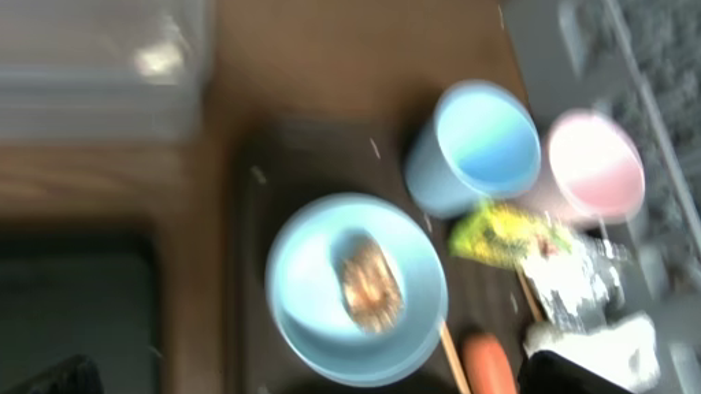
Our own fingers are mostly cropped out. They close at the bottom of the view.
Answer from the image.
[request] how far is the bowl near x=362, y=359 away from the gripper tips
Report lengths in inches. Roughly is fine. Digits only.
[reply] 9
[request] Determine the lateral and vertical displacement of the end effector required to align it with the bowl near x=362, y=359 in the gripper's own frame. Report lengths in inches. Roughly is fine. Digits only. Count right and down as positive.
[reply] [1, 6]
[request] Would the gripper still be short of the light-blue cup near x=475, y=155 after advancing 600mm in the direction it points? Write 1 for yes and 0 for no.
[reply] 0
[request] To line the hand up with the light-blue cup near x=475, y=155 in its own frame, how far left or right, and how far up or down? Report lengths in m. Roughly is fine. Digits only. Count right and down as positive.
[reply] [0.13, 0.04]
